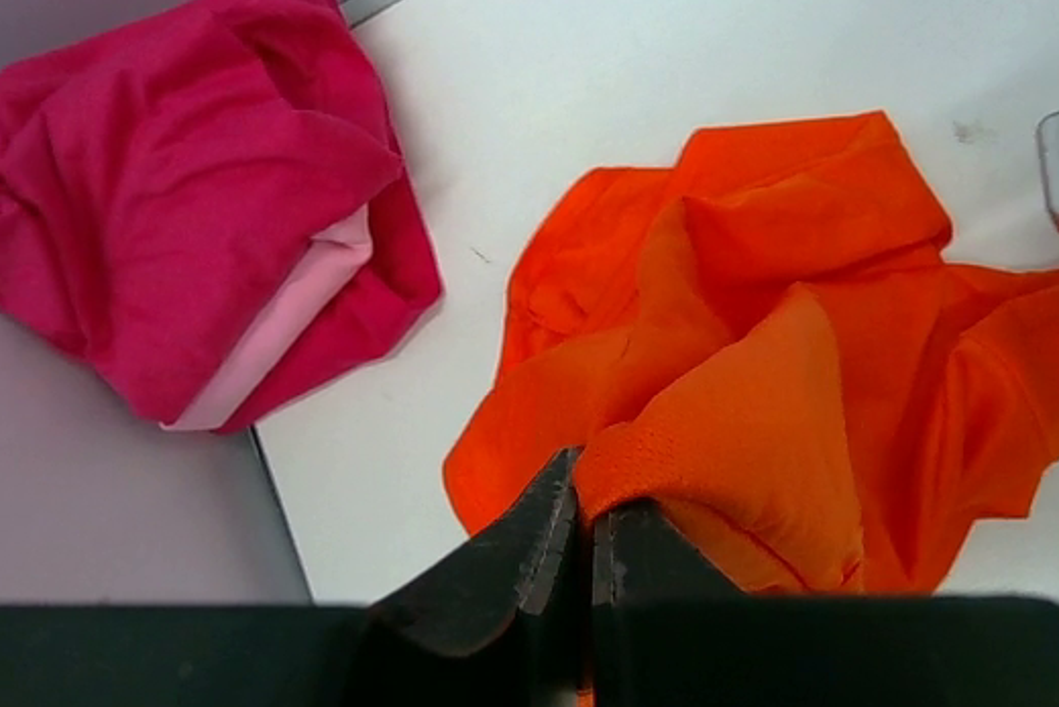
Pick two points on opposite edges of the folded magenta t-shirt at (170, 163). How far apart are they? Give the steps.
Physical size ~ 24.0 cm
Edges: (114, 28), (273, 410)
Apparent size = sqrt((273 - 114)**2 + (410 - 28)**2) = 414 px
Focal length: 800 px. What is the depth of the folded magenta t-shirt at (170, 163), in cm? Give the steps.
Depth = focal length * physical size / apparent size = 800 * 24.0 / 414 = 46.4 cm
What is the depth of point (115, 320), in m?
0.444
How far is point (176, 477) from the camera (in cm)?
49.1
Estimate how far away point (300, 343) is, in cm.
48.7
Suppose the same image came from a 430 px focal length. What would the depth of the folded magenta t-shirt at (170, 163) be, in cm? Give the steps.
Depth = focal length * physical size / apparent size = 430 * 24.0 / 414 = 24.9 cm
